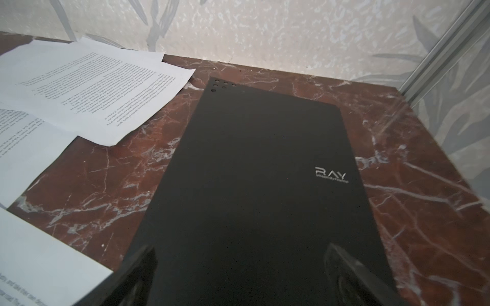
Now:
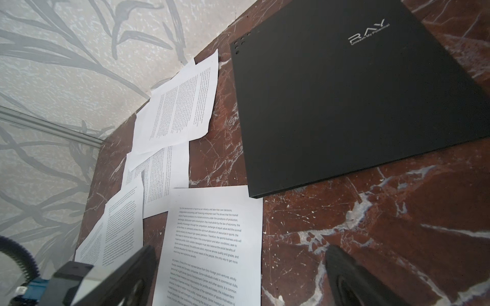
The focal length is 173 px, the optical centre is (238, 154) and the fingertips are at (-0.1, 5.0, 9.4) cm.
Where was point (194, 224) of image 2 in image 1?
out of view
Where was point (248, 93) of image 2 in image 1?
[196, 138]
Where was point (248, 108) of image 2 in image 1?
[187, 155]
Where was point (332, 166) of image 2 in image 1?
out of view
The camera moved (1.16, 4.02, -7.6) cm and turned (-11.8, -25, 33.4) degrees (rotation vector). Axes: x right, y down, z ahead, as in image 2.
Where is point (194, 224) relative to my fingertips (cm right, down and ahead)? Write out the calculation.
Same point in image 1: out of view, so can't triangulate
Depth ≈ 30.1 cm
Right of the camera ≈ -7.7 cm
Down from the camera ≈ 11.4 cm
From the fingertips = (right, down, depth) - fingertips = (-7.7, 11.4, 30.1) - (-0.1, 5.0, 9.4) = (-7.6, 6.4, 20.7) cm
If I closed now, would that point be between the fingertips? no
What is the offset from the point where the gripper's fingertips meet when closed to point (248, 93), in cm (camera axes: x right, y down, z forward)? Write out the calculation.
Same point in image 1: (196, 138)
Lens distortion: small, but non-square pixels can throw off triangulation
Depth ≈ 29.6 cm
Right of the camera ≈ 1.7 cm
Down from the camera ≈ -9.7 cm
From the fingertips = (right, down, depth) - fingertips = (1.7, -9.7, 29.6) - (-0.1, 5.0, 9.4) = (1.8, -14.7, 20.2) cm
If I closed now, would that point be between the fingertips? no
